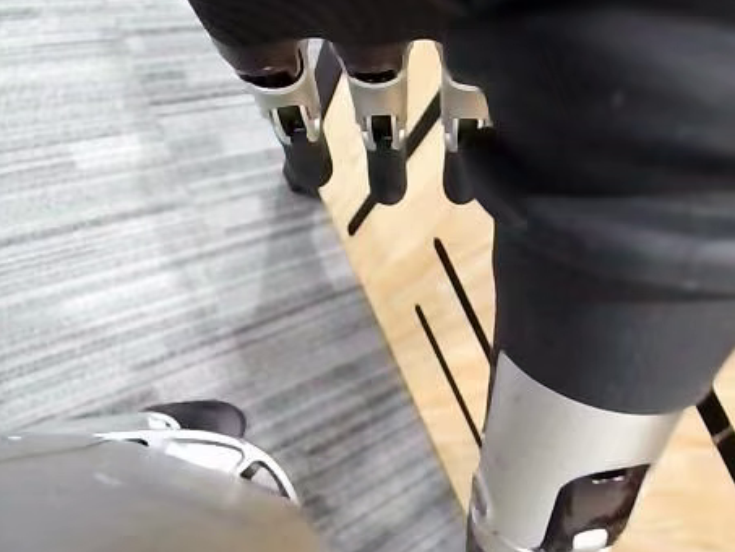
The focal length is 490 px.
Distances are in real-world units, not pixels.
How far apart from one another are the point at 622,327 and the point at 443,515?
2.017 feet

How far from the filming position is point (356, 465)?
59.1 centimetres

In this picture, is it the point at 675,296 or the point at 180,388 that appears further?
the point at 180,388

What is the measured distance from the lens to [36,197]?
612 millimetres

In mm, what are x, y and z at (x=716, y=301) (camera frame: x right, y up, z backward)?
(45, -3, -58)

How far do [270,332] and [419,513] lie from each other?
0.957ft

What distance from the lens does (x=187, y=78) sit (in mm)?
723

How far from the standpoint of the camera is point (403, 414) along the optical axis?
0.63 m

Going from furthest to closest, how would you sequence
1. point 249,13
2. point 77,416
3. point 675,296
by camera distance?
point 77,416 → point 249,13 → point 675,296

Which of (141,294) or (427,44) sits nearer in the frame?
(427,44)

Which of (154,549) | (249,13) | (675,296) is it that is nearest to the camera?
(675,296)

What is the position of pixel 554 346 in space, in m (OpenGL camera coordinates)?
(0.028, -0.010, -0.069)

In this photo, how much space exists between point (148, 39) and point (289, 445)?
560 millimetres

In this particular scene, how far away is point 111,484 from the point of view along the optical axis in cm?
17.6

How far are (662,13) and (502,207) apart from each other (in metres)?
0.03

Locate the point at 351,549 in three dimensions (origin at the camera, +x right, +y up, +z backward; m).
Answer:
(-0.018, -0.315, -0.554)

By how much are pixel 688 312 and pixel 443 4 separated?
50 mm

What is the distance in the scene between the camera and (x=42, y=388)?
1.770 feet

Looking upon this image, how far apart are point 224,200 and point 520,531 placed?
63.9 centimetres

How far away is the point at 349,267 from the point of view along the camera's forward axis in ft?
2.26

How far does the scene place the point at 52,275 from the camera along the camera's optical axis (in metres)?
0.58

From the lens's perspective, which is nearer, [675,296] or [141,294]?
[675,296]

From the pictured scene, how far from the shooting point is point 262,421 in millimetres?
581
